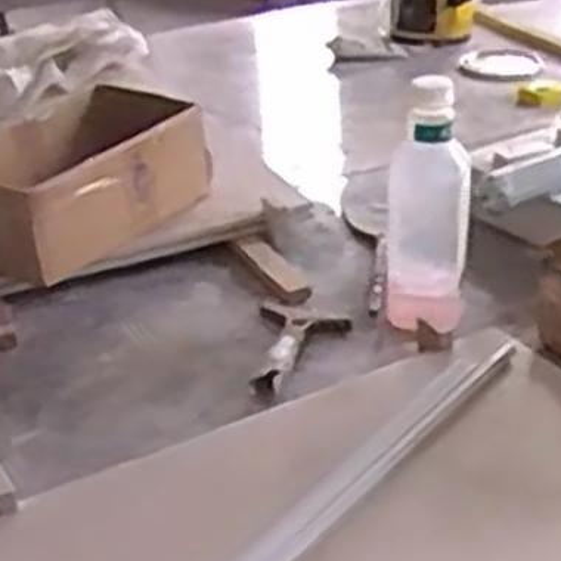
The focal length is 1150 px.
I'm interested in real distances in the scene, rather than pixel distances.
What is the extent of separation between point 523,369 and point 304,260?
1.110ft

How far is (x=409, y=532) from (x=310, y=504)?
8.1 centimetres

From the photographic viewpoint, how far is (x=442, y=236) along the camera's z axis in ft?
3.712

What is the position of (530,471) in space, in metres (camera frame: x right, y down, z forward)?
(0.194, 0.148, 0.878)

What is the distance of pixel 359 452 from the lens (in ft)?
3.001

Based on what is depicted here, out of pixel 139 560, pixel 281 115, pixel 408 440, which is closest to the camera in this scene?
pixel 139 560

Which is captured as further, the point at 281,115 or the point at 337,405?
the point at 281,115

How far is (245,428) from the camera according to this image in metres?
0.965

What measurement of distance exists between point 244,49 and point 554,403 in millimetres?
1132

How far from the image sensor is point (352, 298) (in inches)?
49.05

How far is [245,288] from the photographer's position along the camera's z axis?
124.1 cm

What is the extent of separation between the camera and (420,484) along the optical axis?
2.855 ft

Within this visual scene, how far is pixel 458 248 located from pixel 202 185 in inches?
13.89

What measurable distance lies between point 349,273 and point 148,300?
0.224 meters

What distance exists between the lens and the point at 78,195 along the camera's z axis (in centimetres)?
116.4

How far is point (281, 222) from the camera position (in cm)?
129.1

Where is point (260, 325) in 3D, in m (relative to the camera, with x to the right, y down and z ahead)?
(-0.020, 0.046, 1.173)

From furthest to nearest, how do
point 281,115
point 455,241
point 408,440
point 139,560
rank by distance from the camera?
point 281,115
point 455,241
point 408,440
point 139,560

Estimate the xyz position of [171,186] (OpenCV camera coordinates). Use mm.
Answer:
(-120, -104, 1295)

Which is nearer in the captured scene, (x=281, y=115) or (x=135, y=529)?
(x=135, y=529)

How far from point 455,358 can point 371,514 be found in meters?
0.227

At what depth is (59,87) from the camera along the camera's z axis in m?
1.655

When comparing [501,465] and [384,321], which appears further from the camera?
[384,321]
